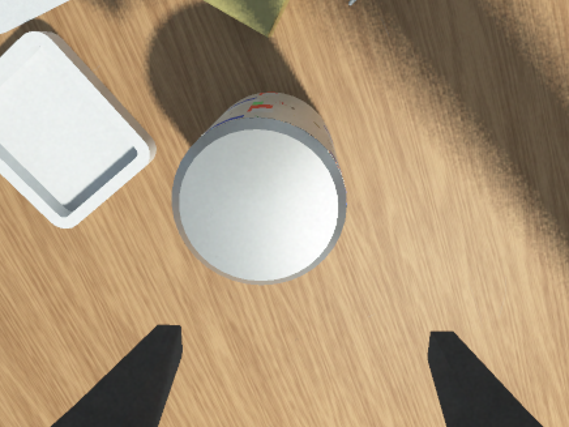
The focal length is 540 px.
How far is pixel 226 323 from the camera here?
14.41 inches

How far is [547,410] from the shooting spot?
1.251 feet

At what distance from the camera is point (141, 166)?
318mm

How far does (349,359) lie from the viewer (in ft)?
1.222

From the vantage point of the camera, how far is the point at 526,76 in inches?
12.16

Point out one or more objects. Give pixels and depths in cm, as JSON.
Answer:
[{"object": "can", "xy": [261, 192], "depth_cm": 22.2}, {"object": "tray", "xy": [52, 128], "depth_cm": 32.5}]

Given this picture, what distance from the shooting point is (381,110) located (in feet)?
1.043

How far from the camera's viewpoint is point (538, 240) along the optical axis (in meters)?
0.340
